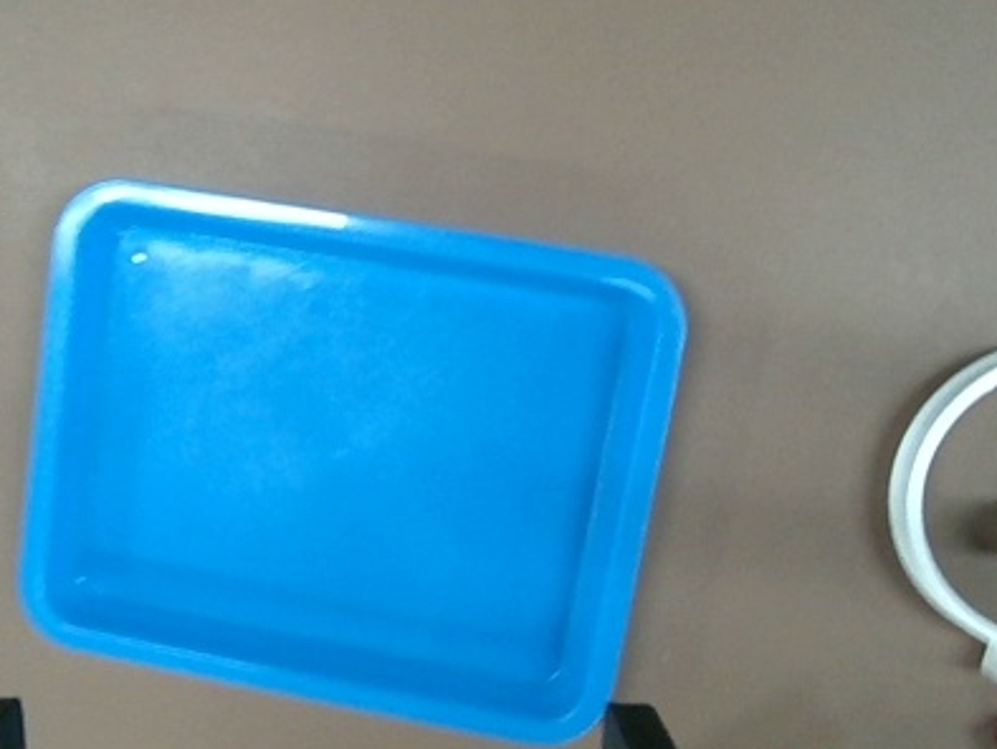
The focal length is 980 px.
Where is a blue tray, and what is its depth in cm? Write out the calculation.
Pixel: (347, 456)
Endpoints: (38, 411), (648, 512)
Size in pixels = sqrt((648 - 38)^2 + (512 - 411)^2) = 618 px
Actual size ≈ 33.1 cm
Distance from the camera = focal length * actual size / size in pixels = 980 * 33.1 / 618 = 52.5 cm
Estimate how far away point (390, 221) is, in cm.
50.1
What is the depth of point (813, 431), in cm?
51.8
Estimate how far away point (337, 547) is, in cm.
55.5
